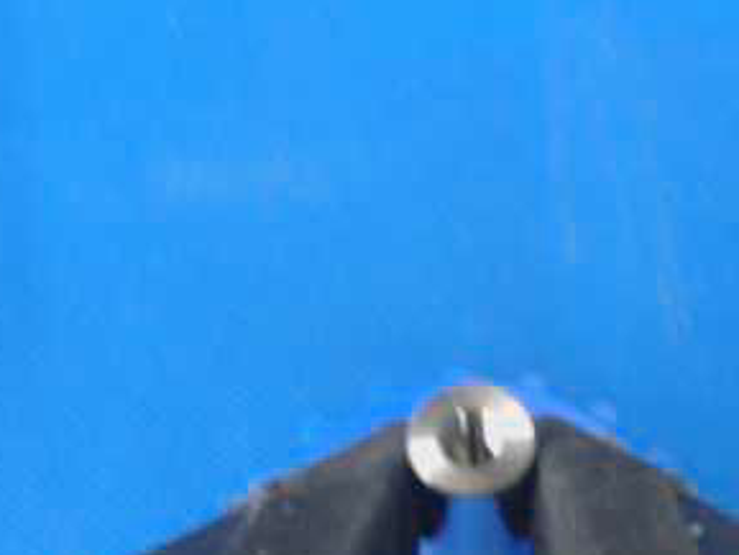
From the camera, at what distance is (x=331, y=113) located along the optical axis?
26.0cm

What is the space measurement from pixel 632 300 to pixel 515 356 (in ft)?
0.065

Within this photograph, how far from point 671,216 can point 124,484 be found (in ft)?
0.293

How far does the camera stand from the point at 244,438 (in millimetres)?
233

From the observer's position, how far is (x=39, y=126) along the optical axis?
26.1cm

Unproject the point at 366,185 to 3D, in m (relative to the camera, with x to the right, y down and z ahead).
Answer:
(0.000, -0.014, 0.253)

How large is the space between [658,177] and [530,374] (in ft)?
0.128

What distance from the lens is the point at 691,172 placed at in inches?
9.91

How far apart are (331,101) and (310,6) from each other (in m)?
0.019

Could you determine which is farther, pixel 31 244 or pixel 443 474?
pixel 31 244

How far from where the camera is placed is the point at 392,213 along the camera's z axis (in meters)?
0.250

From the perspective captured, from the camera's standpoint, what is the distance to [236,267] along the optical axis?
24.7cm

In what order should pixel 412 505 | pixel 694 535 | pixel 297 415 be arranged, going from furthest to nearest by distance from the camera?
pixel 297 415 → pixel 412 505 → pixel 694 535

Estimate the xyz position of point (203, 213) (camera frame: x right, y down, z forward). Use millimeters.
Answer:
(-25, -9, 252)

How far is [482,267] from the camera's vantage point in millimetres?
245

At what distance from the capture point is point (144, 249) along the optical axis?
24.9 cm

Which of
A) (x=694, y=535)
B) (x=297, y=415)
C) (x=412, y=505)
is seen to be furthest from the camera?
(x=297, y=415)

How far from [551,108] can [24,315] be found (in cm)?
8.5

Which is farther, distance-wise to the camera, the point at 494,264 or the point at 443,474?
the point at 494,264

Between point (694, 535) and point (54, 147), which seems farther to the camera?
point (54, 147)

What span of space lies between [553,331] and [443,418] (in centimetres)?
10.1

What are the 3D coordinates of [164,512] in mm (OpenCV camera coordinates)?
(-28, 32, 228)

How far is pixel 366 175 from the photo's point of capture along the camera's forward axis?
254 millimetres
